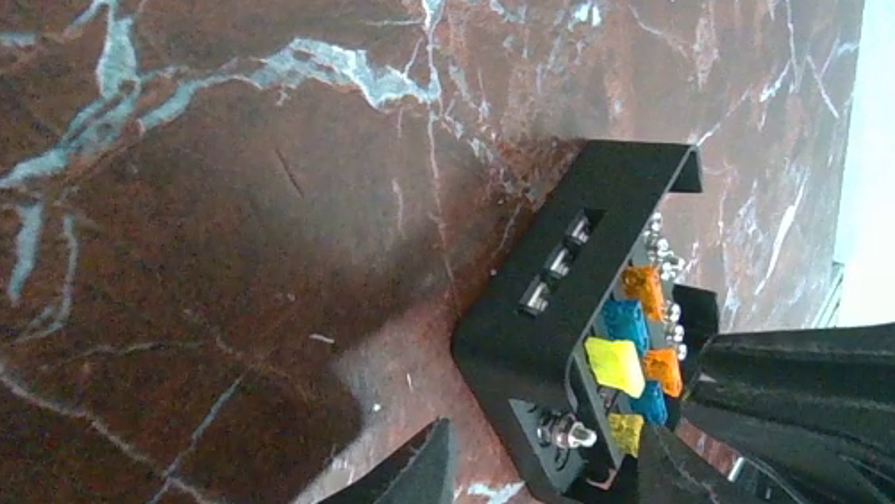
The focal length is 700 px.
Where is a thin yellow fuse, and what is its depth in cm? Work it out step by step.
Pixel: (615, 365)
Opposite edges: (594, 373), (639, 359)
Size in pixels = sqrt((639 - 594)^2 + (373 - 359)^2) = 47 px
Actual size ≈ 1.2 cm
Distance from the camera = focal length * actual size / size in pixels = 700 * 1.2 / 47 = 17.9 cm
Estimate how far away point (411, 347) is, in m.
0.157
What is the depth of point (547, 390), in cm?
15.8
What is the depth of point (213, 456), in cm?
11.8
